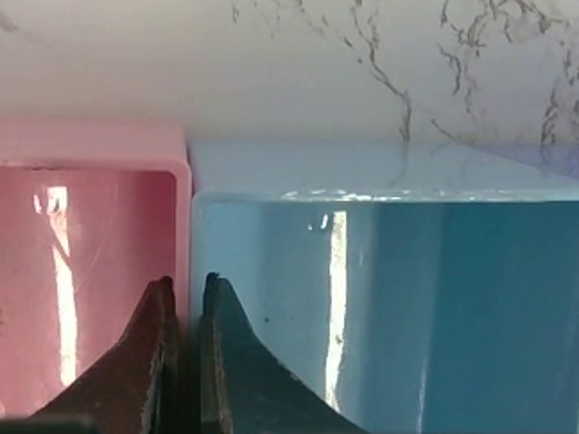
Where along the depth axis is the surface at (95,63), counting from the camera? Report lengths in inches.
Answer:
Approximately 6.9 in.
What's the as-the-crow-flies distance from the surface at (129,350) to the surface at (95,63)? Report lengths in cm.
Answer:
roughly 9.8 cm
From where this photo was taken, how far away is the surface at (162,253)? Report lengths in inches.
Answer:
About 7.4 in.
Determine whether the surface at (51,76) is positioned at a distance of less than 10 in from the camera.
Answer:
yes
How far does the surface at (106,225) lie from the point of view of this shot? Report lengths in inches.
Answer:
7.2 in from the camera.
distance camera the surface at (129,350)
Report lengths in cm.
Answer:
10.1 cm.
